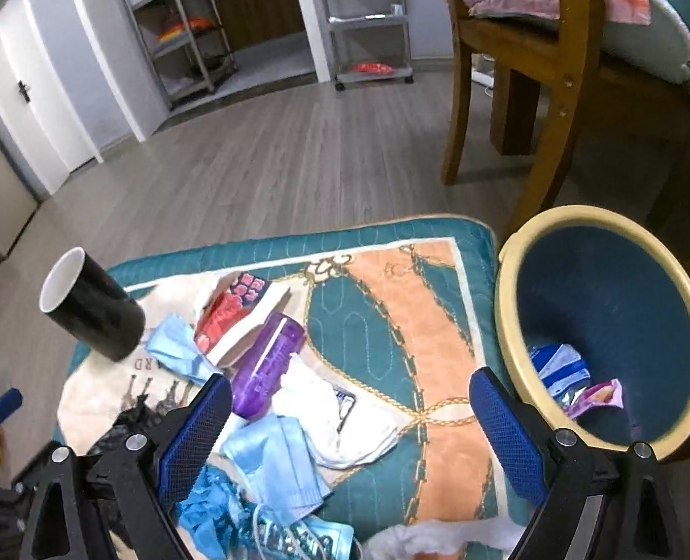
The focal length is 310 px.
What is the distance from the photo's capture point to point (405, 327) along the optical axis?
0.253 metres

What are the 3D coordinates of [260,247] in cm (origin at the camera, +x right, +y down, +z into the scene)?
(-9.4, -3.6, 33.5)

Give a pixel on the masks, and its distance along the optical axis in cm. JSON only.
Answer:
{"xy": [276, 457], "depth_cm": 17.9}

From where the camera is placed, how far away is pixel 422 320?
0.828 ft

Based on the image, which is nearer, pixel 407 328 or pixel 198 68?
pixel 407 328

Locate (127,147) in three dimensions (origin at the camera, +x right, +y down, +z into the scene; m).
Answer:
(-1.370, -0.841, 1.485)

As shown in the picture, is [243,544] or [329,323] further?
[329,323]

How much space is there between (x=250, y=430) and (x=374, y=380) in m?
0.102

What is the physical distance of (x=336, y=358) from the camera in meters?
0.251

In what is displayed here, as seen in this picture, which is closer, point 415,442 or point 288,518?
point 288,518

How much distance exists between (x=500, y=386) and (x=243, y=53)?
11.301ft

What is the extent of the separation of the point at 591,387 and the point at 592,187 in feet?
2.025

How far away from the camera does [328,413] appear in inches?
8.22

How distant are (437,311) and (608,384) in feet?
0.989

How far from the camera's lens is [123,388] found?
262 millimetres

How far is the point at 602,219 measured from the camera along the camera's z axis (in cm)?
24.7

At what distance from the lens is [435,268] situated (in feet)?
0.910

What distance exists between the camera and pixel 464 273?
26.7 centimetres
